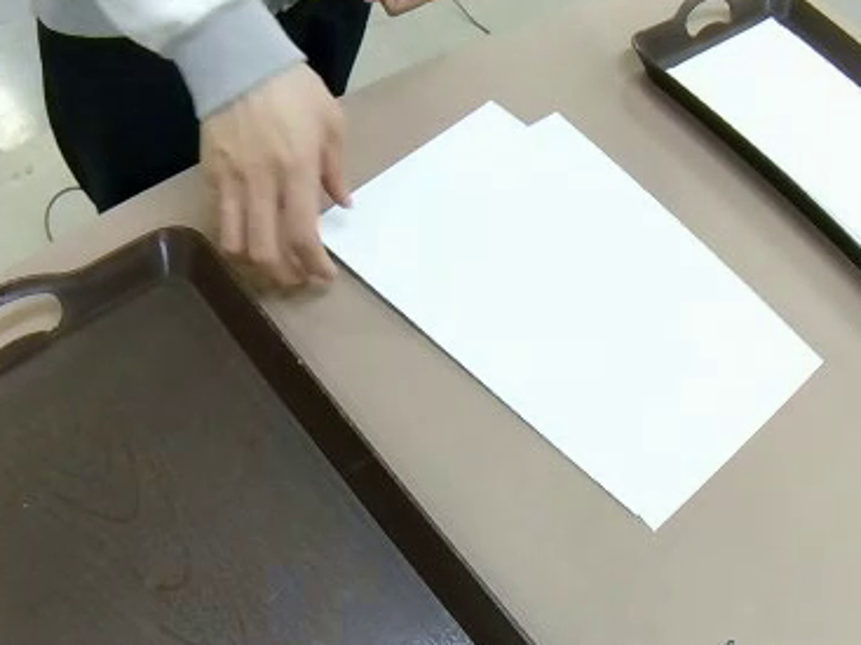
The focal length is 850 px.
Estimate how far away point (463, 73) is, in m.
0.673
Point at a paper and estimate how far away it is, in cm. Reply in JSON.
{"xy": [510, 238], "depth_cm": 60.1}
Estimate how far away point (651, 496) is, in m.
0.531
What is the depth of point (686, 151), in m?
0.681
